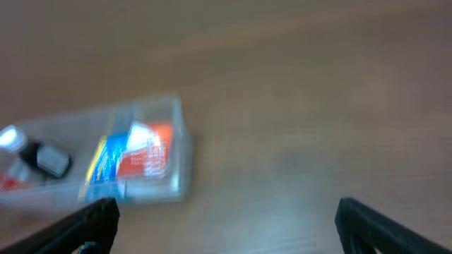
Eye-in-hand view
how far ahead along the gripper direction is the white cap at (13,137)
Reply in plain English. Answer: 24.5 cm or so.
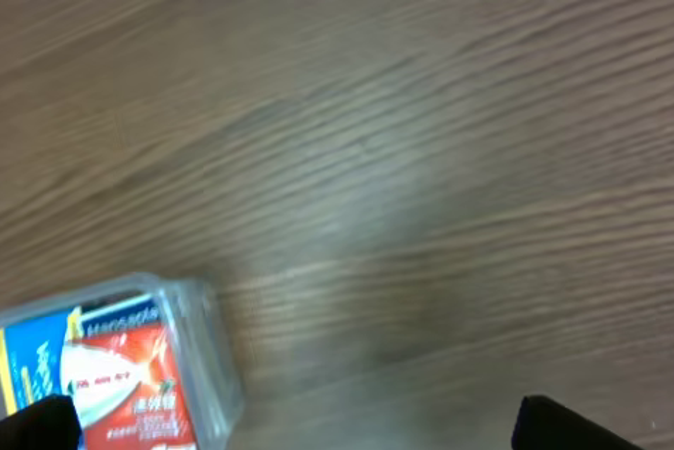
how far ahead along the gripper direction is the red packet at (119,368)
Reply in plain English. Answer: 15.3 cm or so.
